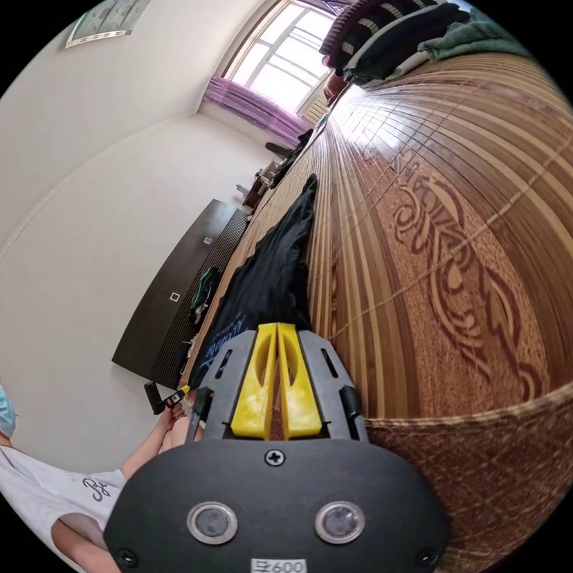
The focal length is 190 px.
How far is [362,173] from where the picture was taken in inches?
8.79

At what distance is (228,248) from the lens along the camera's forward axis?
9.017 ft

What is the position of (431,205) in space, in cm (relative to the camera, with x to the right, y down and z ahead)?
(9.3, -5.4, 10.1)

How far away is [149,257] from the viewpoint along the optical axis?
2136mm

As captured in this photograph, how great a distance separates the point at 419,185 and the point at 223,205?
3484 millimetres

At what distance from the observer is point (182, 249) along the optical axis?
240.2 cm

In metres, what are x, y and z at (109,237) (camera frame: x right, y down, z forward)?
(-2.308, -0.701, 1.893)

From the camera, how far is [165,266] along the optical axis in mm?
2184

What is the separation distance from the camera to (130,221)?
212.0cm

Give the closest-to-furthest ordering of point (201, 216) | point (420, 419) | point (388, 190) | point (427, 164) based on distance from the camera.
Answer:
1. point (420, 419)
2. point (427, 164)
3. point (388, 190)
4. point (201, 216)

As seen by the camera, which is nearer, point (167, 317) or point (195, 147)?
point (167, 317)

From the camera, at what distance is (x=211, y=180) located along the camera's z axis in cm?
315.3

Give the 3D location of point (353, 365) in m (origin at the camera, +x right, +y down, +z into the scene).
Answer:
(0.048, 0.055, 0.126)

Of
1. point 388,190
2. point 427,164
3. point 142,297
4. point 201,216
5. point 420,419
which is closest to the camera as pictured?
point 420,419

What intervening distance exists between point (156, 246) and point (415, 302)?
2.840 m

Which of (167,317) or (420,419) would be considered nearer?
(420,419)

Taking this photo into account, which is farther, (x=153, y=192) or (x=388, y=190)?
(x=153, y=192)

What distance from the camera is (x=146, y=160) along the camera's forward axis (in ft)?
8.268

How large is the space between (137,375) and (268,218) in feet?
6.739

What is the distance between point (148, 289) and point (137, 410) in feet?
4.483

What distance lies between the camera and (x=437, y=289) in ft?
0.272

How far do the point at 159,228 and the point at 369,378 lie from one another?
118.72 inches

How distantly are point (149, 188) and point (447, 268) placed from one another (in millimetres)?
3604
